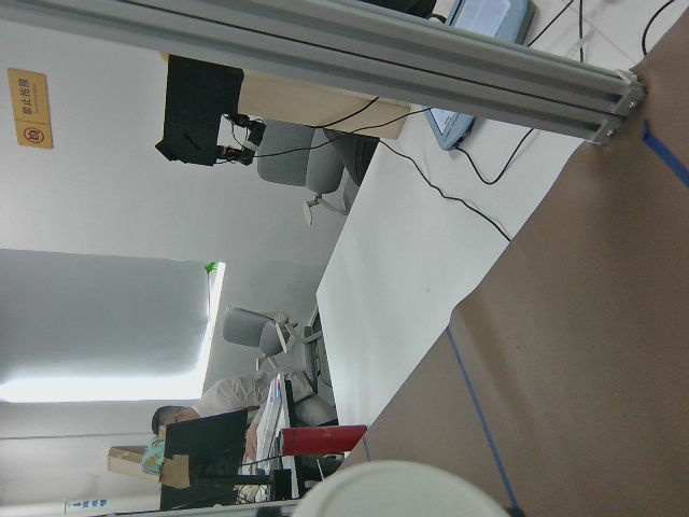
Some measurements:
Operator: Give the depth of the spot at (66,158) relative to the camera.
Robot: roughly 253.4 centimetres
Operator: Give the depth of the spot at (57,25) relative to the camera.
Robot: roughly 32.9 centimetres
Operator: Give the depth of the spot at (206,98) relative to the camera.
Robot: roughly 106.9 centimetres
